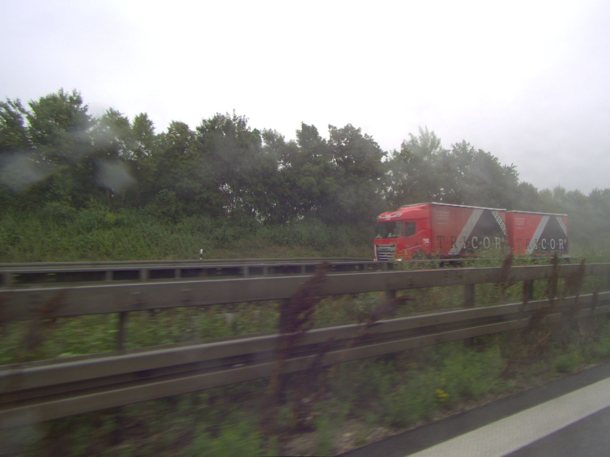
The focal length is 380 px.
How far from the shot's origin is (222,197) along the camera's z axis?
30.6 metres

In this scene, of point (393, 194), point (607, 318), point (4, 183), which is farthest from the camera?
point (393, 194)

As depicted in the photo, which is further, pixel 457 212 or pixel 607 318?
pixel 457 212

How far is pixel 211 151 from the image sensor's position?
30.4 m

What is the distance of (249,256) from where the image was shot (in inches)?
923

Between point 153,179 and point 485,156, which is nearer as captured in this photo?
point 153,179

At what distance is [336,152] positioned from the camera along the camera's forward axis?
3800 centimetres

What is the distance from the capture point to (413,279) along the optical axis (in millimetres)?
4018

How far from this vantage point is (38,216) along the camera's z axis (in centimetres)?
2347

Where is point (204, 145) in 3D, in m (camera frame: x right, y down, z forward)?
(-8.17, -6.46, 30.35)

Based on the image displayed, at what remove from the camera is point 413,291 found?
5225 mm

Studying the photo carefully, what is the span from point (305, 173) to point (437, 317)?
3063 cm

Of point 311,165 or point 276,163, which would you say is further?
point 311,165

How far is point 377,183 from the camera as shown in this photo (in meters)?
37.4

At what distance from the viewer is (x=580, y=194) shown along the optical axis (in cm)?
6692

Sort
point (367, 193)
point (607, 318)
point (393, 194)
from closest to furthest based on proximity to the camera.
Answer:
1. point (607, 318)
2. point (367, 193)
3. point (393, 194)

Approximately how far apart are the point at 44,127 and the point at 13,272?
1125 centimetres

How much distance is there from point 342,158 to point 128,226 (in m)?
23.6

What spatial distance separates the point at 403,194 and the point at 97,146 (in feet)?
99.5

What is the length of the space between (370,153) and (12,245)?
28.6 m

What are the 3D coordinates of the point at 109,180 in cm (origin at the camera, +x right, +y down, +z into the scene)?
(-1450, -342, 2773)

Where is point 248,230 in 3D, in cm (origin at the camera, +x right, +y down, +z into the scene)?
(-450, 20, 3005)

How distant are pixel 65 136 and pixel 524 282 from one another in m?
27.9
